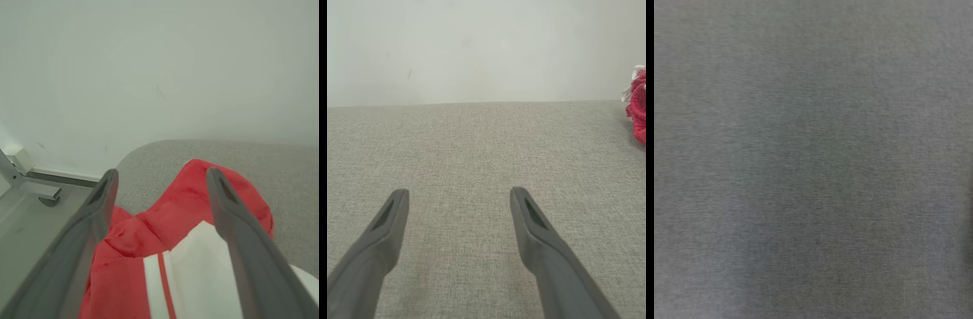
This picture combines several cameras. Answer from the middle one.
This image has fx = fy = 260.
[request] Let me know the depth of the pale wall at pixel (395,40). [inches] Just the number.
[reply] 18.0
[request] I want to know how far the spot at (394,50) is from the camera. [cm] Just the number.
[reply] 46.6
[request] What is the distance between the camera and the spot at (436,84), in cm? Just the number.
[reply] 50.0
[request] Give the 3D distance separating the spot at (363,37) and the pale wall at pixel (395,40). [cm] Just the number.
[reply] 5.7
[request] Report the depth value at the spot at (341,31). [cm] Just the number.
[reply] 44.7
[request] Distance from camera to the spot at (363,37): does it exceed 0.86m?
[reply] Nope.
